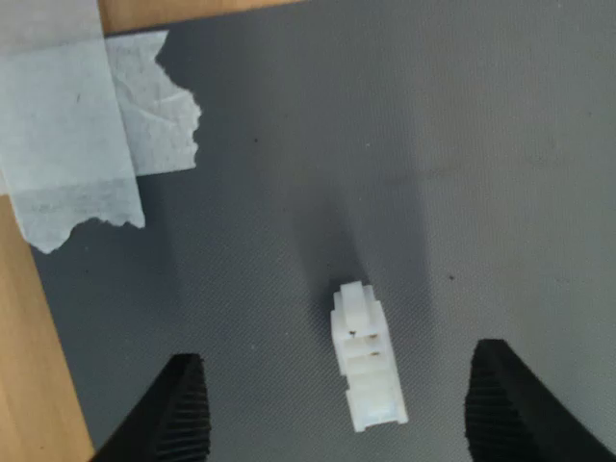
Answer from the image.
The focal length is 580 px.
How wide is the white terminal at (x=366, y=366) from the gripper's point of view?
About 1.2 centimeters.

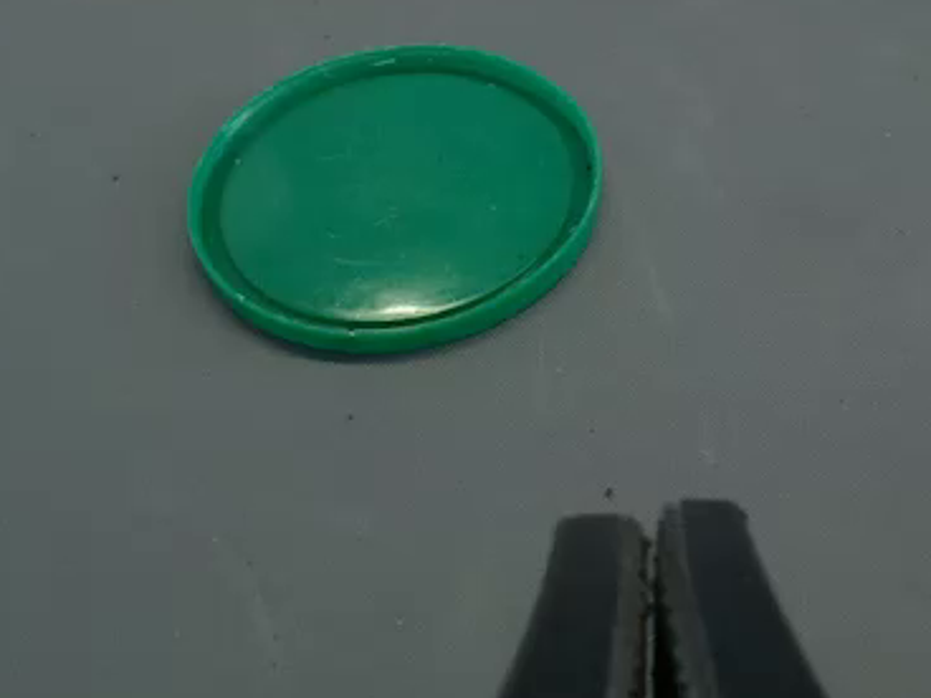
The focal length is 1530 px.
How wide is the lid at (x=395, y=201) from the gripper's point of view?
About 8.6 centimeters.

